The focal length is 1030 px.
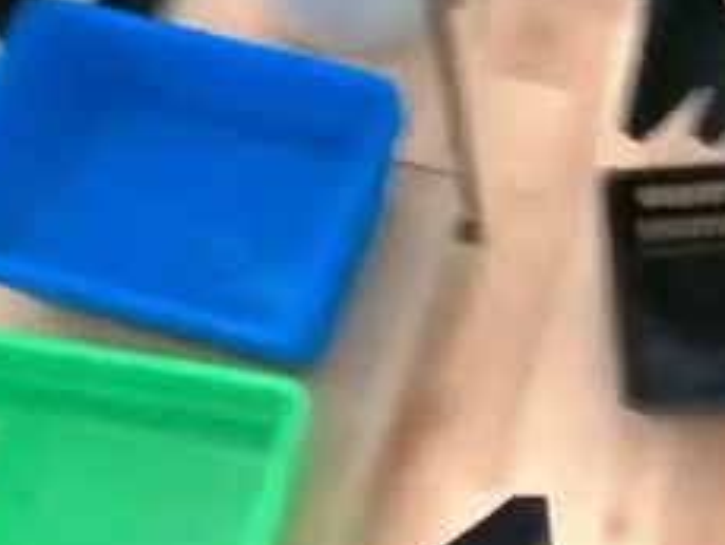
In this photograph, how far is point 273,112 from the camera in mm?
452

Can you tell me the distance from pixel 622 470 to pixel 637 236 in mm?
112

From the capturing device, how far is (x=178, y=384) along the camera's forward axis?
1.278 feet

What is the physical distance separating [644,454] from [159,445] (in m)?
0.204

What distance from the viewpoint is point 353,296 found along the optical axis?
45.3cm

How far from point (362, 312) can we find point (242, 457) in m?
0.077

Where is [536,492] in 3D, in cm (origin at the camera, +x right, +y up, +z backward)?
(7.7, -9.8, -45.0)

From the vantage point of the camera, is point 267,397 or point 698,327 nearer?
point 267,397

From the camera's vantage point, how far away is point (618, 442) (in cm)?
45.2

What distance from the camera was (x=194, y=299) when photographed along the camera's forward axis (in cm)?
44.9

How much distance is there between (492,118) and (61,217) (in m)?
0.209

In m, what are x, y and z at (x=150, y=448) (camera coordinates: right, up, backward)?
(-0.082, -0.072, -0.441)

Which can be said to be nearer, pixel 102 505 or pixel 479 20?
pixel 102 505

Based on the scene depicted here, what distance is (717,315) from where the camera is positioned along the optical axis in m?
0.466

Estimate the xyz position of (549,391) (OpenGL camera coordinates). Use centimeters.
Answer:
(8.6, -5.5, -46.9)

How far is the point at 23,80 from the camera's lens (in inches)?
17.84

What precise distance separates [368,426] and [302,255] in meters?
0.077

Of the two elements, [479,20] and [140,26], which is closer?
[140,26]

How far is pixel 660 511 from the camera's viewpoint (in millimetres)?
433

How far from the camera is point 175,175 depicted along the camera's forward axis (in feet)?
1.565

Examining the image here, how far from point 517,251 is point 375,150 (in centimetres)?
13.2
